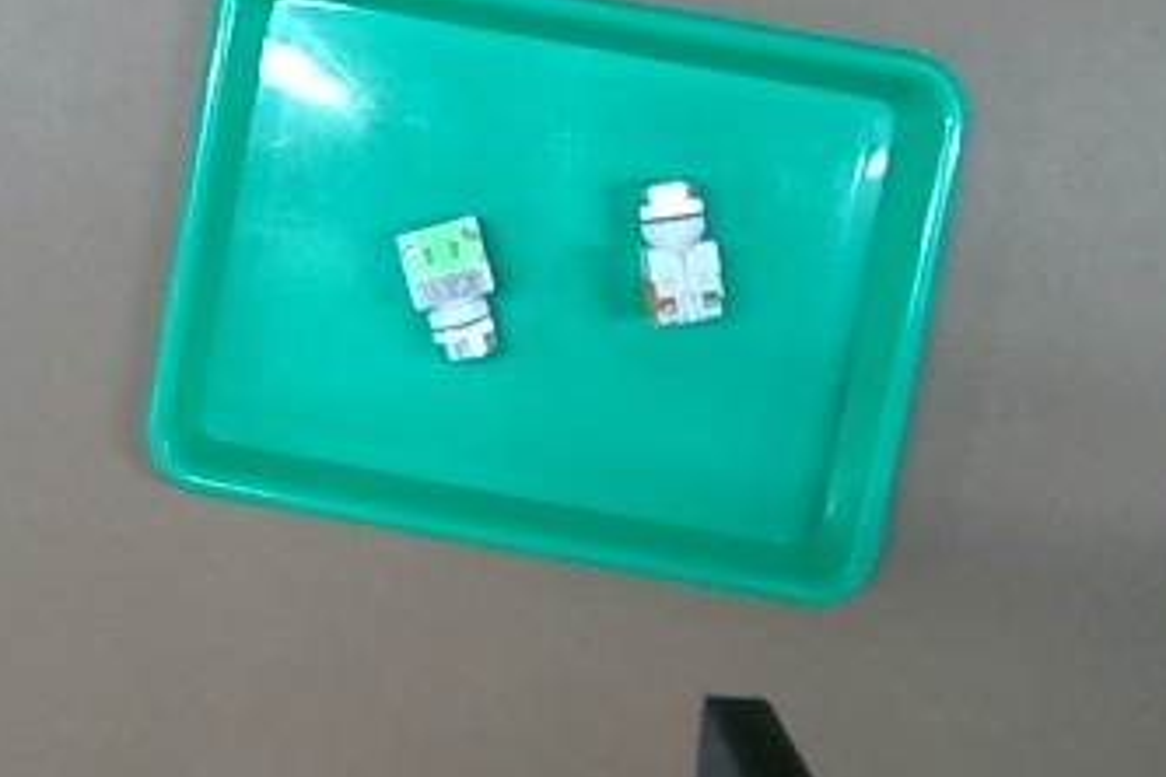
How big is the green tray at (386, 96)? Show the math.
True span: about 33.8 cm
Opposite edges: (184, 208), (919, 339)
Span in pixels = sqrt((919 - 184)^2 + (339 - 208)^2) = 747 px
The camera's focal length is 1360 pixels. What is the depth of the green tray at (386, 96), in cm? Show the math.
Depth = focal length * true span / span in pixels = 1360 * 33.8 / 747 = 61.5 cm
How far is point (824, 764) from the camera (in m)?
0.646
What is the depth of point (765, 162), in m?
0.627
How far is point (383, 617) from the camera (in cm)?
64.8
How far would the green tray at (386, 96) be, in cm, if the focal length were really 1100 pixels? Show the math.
Depth = focal length * true span / span in pixels = 1100 * 33.8 / 747 = 49.8 cm
